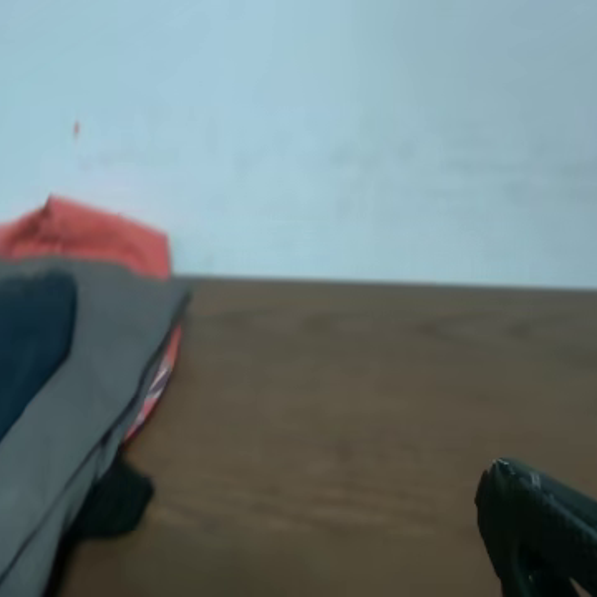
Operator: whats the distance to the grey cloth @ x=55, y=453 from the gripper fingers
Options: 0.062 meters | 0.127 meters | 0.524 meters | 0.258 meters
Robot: 0.258 meters
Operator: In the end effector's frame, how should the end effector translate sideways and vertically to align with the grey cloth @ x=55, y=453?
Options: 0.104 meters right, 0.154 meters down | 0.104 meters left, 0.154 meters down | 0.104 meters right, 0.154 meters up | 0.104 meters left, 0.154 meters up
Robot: 0.104 meters left, 0.154 meters down
